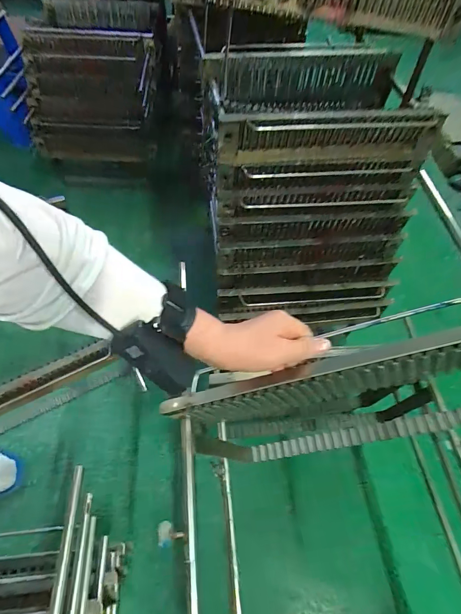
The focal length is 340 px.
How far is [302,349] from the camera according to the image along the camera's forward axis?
14.80 inches

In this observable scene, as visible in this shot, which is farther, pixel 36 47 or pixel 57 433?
pixel 36 47

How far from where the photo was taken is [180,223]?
1249mm

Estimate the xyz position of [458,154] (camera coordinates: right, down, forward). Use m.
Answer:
(0.934, -0.627, 1.397)

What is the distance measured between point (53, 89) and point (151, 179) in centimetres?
40.8

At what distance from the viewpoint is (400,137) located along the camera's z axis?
2.013 ft

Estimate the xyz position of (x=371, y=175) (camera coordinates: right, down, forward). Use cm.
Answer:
(26.4, -24.7, 63.9)

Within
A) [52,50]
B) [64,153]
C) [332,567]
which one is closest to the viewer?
[332,567]

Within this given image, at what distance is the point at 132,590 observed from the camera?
2.238 ft

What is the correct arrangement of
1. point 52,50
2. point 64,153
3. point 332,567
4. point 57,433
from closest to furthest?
point 332,567
point 57,433
point 52,50
point 64,153

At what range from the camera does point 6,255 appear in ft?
0.727

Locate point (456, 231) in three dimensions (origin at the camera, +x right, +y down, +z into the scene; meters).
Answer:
(0.482, -0.162, 0.727)

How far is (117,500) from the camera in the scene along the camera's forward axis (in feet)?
2.504

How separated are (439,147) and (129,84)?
4.037 ft

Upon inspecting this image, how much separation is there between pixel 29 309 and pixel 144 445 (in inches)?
25.87

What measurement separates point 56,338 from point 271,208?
31.02 inches

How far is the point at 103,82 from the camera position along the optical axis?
1.026 meters

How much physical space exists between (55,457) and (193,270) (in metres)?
0.787

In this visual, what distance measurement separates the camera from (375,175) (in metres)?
0.644

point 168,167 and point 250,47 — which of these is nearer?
point 250,47

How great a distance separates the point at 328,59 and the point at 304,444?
0.711 meters

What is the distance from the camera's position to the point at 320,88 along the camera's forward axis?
70.9 cm

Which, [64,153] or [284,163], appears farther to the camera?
[64,153]
